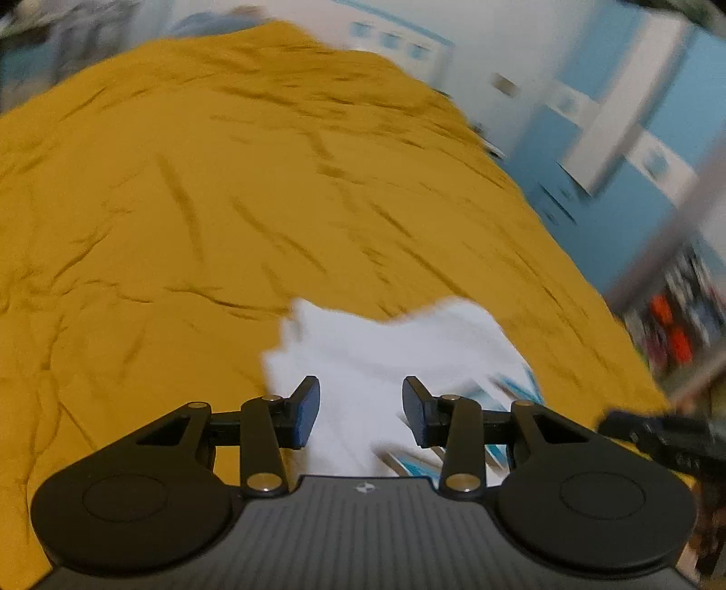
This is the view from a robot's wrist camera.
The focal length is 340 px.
Prompt: Is the gap between the camera and the point at x=473, y=298 smaller than 67 cm?
A) Yes B) No
Response: A)

Prompt: Is the gap between the camera and the point at x=555, y=302 smaller than 40 cm?
A) Yes B) No
Response: B)

Prompt: Is the gap between the camera and the point at x=333, y=437 smaller than 10 cm?
A) Yes B) No
Response: B)

